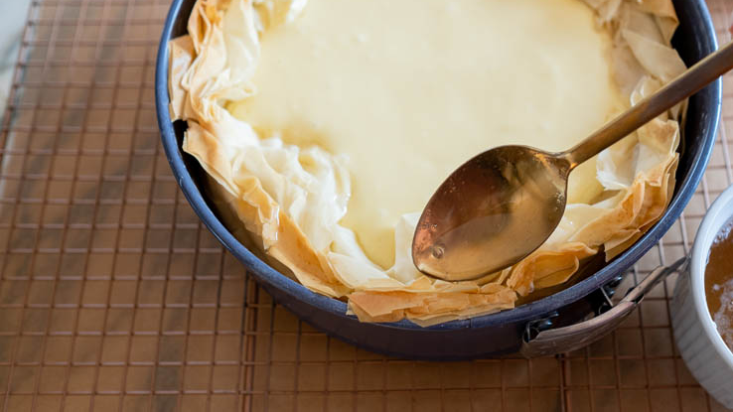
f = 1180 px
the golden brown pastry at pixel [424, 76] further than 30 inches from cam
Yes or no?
no
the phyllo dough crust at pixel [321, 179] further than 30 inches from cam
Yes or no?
no
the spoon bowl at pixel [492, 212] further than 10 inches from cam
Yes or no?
yes
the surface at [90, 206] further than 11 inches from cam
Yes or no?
yes
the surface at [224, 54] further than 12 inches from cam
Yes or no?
yes
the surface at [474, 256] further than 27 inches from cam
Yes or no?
no
